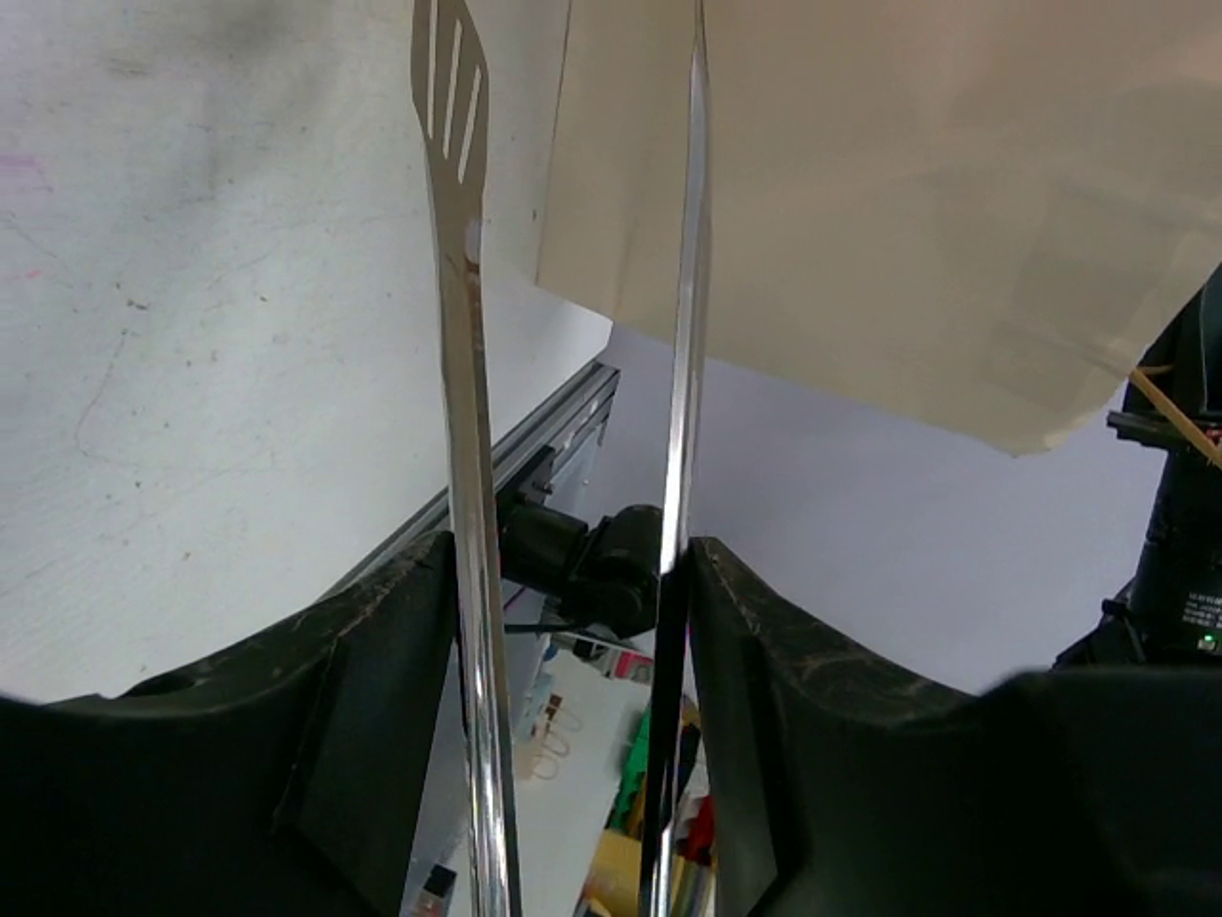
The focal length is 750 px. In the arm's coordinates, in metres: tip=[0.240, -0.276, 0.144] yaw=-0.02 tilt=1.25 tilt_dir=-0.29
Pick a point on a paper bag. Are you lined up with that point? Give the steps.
Paper bag: pixel (936, 291)
Where the gripper would land if lowered vertically: (44, 373)
Gap right in the image: about 0.189 m
Gap up in the image: about -0.113 m, after correcting for the viewing angle (in raw pixels, the point is above the landing spot)
Image right, in the arm's axes = (cos(yaw), sin(yaw)) = (cos(-0.02), sin(-0.02)) = (1.000, -0.020)
Image up, in the arm's axes = (-sin(yaw), cos(yaw)) = (0.020, 1.000)
Move = gap right * image right + gap up * image up = 0.189 * (1.000, -0.020) + (-0.113) * (0.020, 1.000) = (0.187, -0.117) m
New position = tip + move = (0.240, -0.276) + (0.187, -0.117) = (0.427, -0.393) m
Distance to move = sqrt(0.187^2 + (-0.117)^2) = 0.221 m
Lined up (within 0.02 m)? 0.221 >= 0.02, so no
